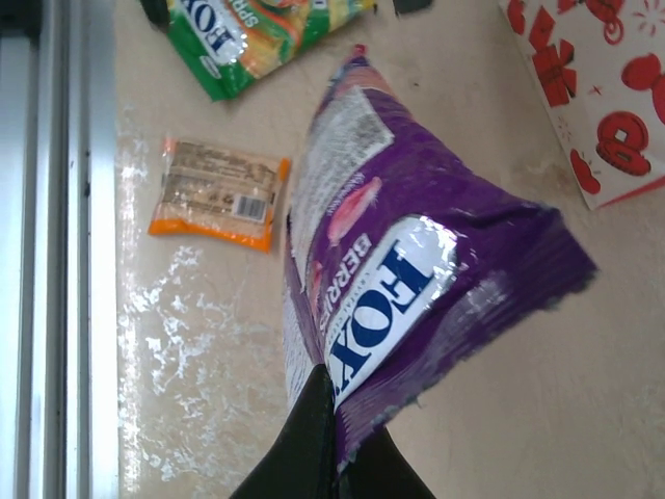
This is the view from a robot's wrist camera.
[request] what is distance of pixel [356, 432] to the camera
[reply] Approx. 63 mm
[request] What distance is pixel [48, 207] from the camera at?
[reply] Approx. 310 mm
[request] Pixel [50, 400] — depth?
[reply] Approx. 287 mm
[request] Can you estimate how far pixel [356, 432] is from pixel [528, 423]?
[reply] Approx. 309 mm
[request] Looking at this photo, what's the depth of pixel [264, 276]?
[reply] Approx. 314 mm
